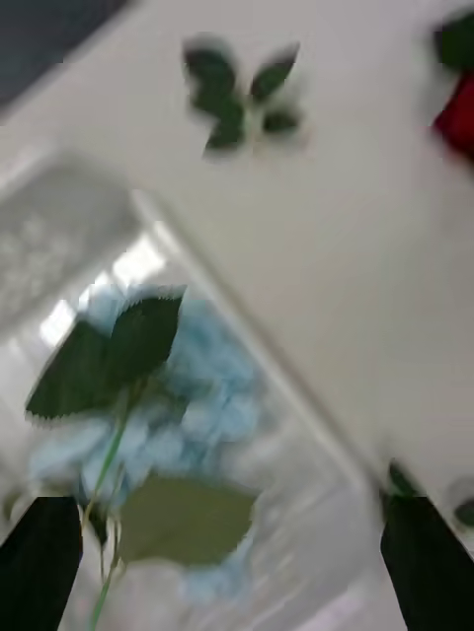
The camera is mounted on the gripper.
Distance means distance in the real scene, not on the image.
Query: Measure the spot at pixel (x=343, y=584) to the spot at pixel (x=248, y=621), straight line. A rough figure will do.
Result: 0.09m.
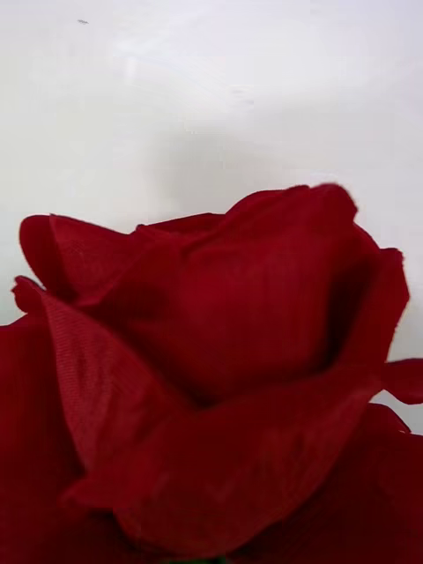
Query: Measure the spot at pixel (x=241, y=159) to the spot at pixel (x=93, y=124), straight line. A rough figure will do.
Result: 0.05m.
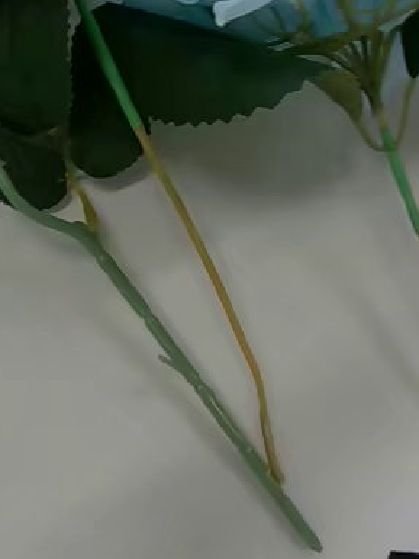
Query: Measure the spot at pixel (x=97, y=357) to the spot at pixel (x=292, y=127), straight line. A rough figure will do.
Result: 0.13m.
